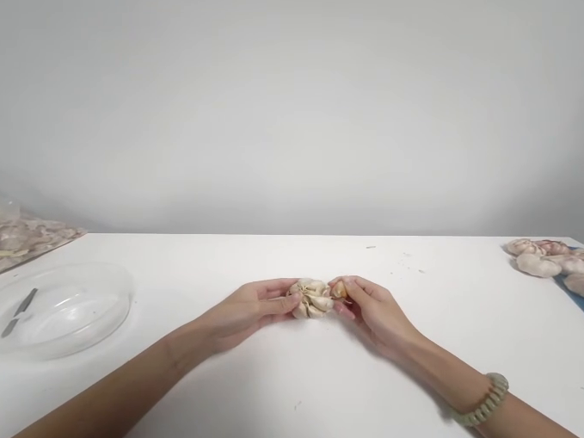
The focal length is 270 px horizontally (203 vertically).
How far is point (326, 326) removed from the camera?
353 mm

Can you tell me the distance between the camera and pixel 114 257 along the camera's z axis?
46.6cm

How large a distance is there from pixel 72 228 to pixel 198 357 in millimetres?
424

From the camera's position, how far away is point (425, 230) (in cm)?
80.9

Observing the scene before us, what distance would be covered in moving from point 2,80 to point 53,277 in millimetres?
589

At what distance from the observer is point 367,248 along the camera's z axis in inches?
20.21

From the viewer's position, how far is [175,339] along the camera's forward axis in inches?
10.24

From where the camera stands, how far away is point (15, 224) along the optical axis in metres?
0.433

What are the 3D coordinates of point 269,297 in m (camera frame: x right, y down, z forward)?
(-0.026, 0.126, 0.339)

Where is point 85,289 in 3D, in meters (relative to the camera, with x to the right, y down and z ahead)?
(-0.291, 0.132, 0.399)

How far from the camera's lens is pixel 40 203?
57.9 cm

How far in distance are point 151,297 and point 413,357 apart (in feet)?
1.098

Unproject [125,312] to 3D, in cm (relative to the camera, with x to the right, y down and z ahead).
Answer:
(-20.9, 15.5, 35.5)

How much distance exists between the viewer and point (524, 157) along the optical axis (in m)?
0.917

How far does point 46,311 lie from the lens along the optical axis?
36.2cm

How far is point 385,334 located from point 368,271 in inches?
7.14

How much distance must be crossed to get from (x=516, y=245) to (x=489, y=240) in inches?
2.33
